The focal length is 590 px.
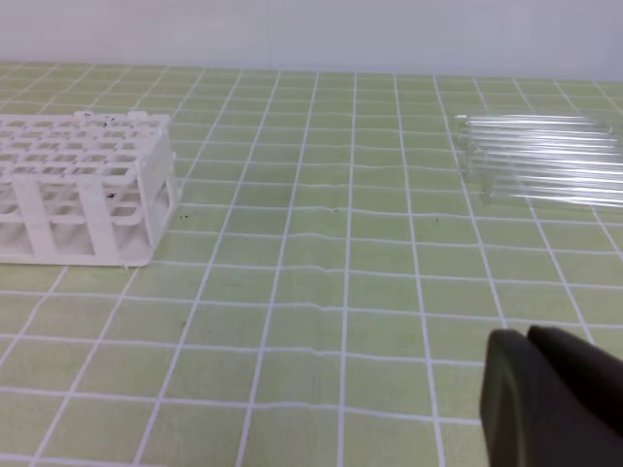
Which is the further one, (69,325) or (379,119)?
(379,119)

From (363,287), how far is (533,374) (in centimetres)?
29.0

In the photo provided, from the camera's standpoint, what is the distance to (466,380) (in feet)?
1.037

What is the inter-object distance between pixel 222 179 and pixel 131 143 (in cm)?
10.8

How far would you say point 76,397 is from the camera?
0.306m

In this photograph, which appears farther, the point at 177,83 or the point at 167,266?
the point at 177,83

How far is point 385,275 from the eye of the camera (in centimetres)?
39.1

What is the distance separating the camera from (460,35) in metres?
0.702

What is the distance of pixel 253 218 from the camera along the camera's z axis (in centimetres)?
44.8

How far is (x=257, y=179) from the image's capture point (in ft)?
1.636

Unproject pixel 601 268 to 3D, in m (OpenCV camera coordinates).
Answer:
(0.202, 0.012, 0.402)

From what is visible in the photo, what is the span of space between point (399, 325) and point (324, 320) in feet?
0.146

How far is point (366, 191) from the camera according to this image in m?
0.485

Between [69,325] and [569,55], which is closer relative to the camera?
[69,325]

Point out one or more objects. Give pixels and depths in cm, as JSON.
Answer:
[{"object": "holder", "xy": [83, 186], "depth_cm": 36.1}]

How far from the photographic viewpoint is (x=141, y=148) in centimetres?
39.0

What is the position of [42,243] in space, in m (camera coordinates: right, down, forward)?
(-0.168, -0.004, 0.388)

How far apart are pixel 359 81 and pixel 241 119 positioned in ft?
0.575
